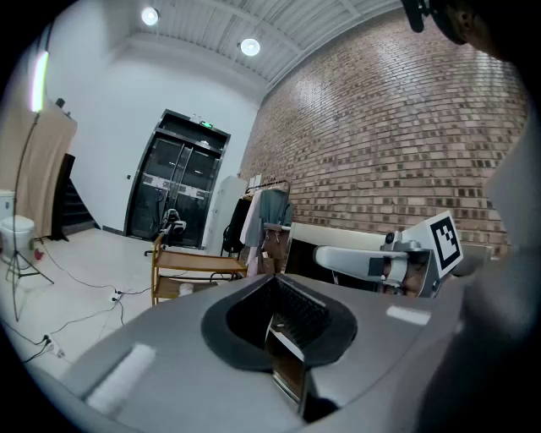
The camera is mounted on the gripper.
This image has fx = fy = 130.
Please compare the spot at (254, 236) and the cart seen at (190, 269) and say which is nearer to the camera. the cart seen at (190, 269)
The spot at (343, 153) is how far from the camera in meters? 1.02 m
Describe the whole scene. A wide, round fisheye view shows a large room with a high ceiling, a brick wall and a dark glass double door. A grey surface with a black angular piece on it fills the foreground, and a white robotic arm with a black-and-white square marker is on the right. Farther back are a wooden shelved stand, clothes hanging on a rack, and cables on the pale floor.
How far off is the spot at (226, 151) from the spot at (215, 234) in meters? 2.38 m
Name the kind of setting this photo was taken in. An indoor room with a high ceiling
